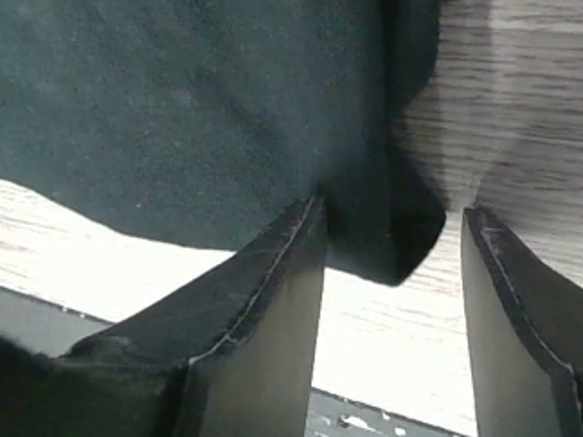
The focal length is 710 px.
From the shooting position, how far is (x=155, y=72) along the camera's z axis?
0.529 ft

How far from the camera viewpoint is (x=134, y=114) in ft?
0.568

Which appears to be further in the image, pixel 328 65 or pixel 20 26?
pixel 20 26

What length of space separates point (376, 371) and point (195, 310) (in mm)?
115

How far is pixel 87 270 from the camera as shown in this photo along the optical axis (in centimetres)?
25.5

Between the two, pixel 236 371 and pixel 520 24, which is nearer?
pixel 236 371

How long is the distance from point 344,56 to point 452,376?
9.3 centimetres

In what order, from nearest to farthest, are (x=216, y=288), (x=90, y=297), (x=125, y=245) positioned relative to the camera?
(x=216, y=288), (x=125, y=245), (x=90, y=297)

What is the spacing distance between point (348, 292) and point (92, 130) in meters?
0.077

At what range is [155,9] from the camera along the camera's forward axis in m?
0.150

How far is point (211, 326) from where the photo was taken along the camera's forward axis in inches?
3.29

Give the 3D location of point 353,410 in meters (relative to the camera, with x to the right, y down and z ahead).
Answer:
(0.019, 0.056, 0.213)

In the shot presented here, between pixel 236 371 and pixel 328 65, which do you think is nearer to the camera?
pixel 236 371

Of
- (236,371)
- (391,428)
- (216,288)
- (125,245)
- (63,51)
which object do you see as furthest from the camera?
(125,245)

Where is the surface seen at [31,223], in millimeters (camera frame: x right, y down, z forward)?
(-88, 1, 260)

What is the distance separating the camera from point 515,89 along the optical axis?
0.410 ft

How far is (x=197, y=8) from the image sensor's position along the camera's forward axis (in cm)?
14.3

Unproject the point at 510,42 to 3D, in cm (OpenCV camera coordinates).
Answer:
(3.9, -3.2, 12.0)

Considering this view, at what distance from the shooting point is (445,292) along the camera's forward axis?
16.4cm

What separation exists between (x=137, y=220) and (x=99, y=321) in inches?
3.48

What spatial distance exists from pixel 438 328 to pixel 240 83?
0.076m

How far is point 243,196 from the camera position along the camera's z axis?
0.165 m
